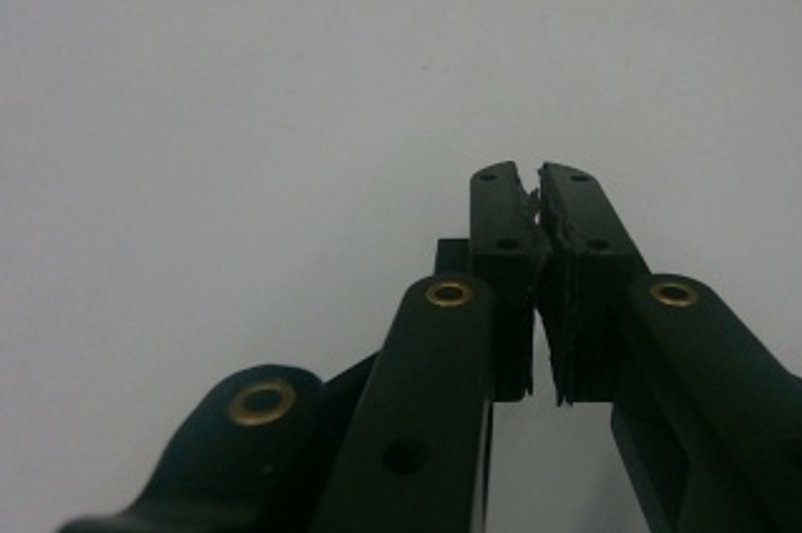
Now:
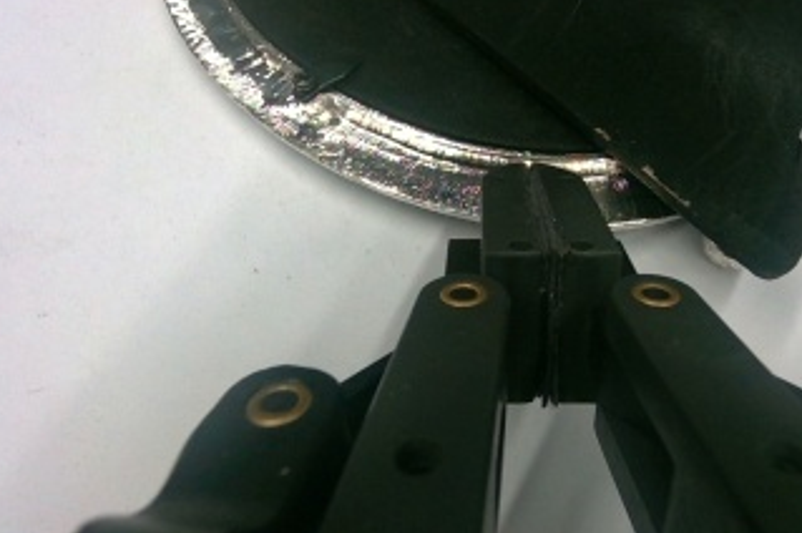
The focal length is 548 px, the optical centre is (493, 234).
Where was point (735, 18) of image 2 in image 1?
out of view
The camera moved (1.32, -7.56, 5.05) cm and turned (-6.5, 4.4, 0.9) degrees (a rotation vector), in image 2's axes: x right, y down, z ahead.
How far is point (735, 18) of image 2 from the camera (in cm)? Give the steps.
Same point in image 1: out of view, so can't triangulate
Depth by eye ≈ 10.9 cm
